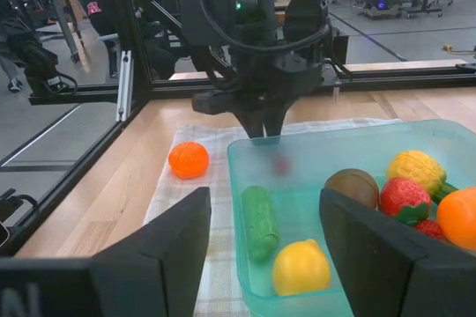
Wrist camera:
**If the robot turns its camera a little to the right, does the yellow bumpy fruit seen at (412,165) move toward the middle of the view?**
yes

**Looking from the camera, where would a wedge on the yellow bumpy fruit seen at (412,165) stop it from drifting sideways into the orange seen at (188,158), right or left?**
left

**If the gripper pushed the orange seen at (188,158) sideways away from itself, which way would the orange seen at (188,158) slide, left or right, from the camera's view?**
left

